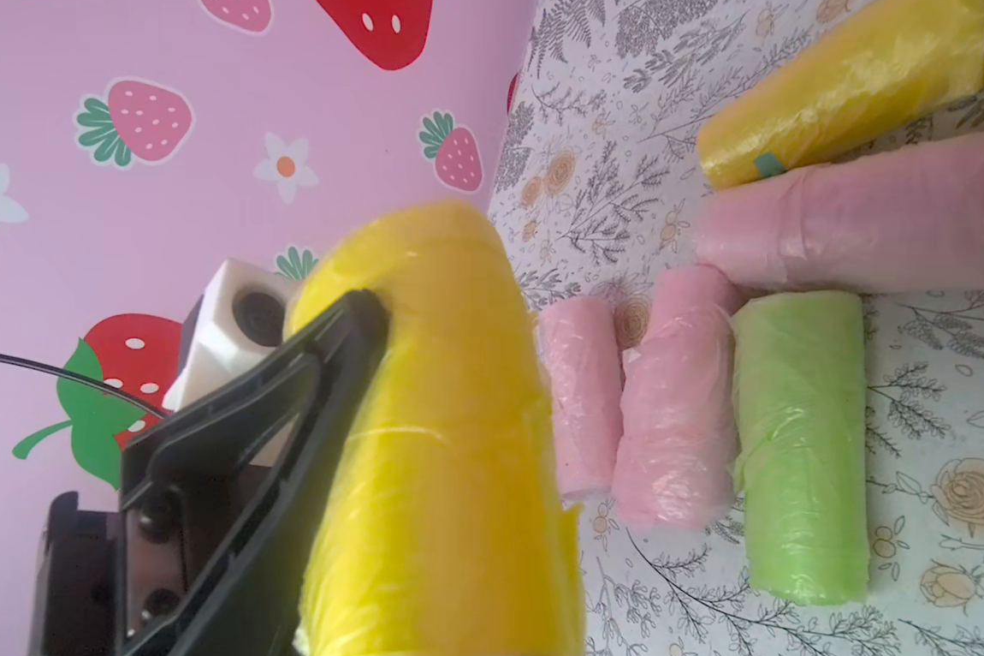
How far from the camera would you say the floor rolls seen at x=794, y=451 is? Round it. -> 11 inches.
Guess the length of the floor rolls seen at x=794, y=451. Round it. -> That's around 5 inches.
